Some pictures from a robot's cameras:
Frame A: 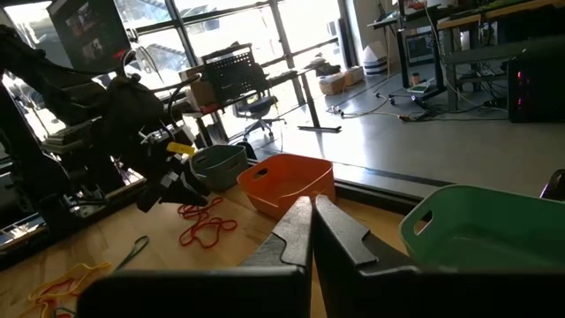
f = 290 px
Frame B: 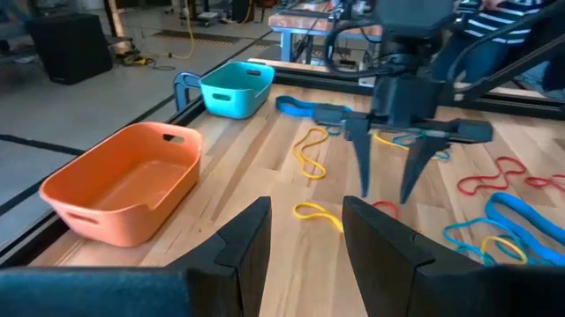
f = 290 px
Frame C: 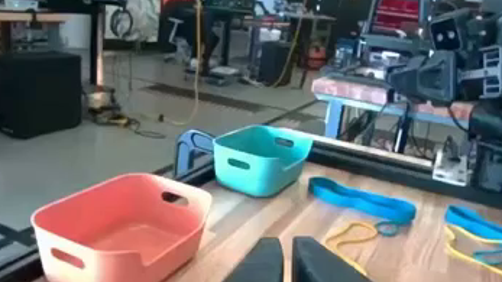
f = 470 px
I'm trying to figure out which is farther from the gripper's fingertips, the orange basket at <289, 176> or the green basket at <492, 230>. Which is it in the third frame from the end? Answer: The orange basket.
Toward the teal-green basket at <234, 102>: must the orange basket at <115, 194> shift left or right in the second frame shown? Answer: Right.
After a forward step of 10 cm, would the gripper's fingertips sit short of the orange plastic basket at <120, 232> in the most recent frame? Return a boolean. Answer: True
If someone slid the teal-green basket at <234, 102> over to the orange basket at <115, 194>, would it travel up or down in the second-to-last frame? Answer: Down.
